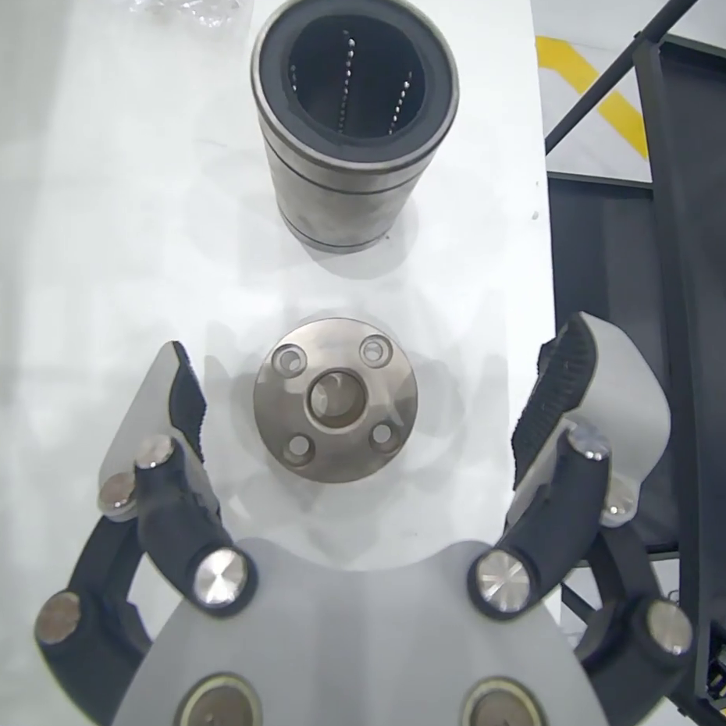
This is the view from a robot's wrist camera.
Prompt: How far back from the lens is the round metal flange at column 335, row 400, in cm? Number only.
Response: 12.3

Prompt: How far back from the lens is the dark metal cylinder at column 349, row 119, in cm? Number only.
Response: 13.1

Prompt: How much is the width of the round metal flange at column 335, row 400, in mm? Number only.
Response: 55

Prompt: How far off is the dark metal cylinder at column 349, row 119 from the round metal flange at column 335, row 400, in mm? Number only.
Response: 98

